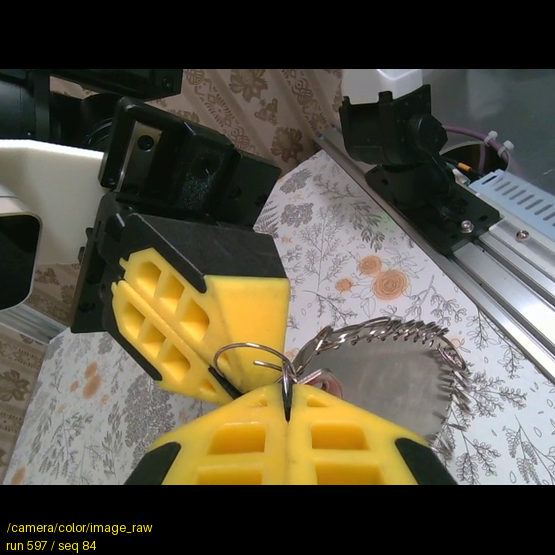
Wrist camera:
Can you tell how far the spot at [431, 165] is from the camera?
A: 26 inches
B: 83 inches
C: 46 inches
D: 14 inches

D

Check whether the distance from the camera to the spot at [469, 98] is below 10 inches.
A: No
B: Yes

A

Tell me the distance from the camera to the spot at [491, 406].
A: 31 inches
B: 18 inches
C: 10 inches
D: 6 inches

C

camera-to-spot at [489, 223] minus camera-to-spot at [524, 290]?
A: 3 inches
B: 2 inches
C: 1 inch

B

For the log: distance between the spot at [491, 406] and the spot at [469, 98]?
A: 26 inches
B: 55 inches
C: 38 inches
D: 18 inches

D

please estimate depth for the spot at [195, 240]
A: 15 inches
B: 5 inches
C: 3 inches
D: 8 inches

B

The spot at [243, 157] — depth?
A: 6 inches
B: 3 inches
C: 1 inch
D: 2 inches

A

